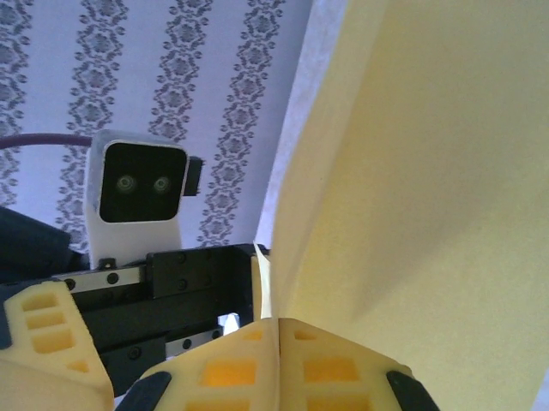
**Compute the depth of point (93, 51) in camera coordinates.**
About 57.9 centimetres

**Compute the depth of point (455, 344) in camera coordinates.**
About 20.5 centimetres

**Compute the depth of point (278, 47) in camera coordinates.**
About 66.3 centimetres

